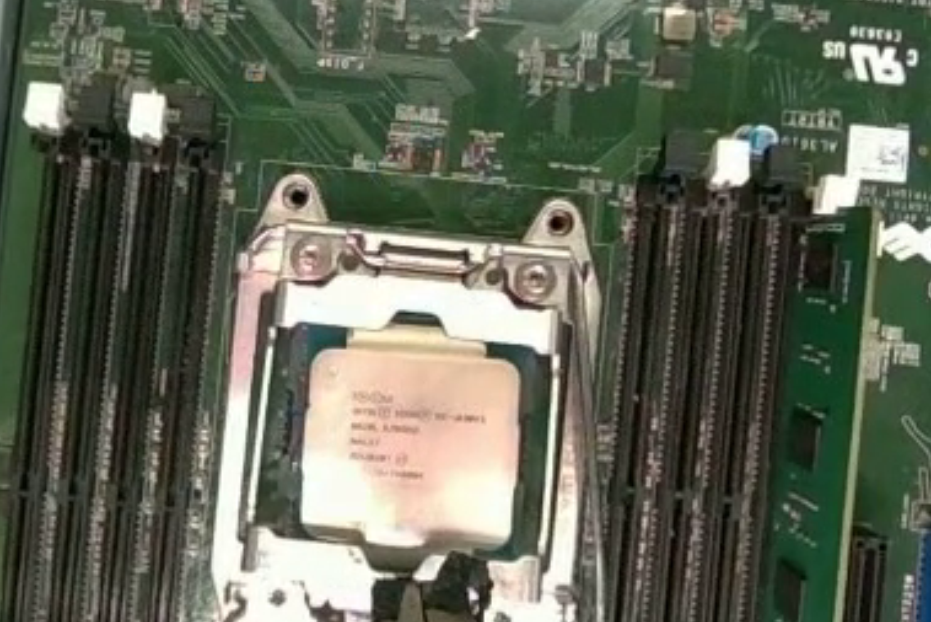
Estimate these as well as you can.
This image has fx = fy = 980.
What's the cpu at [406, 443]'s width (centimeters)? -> 4.4 centimeters.
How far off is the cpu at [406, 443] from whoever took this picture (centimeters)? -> 19.7 centimeters.
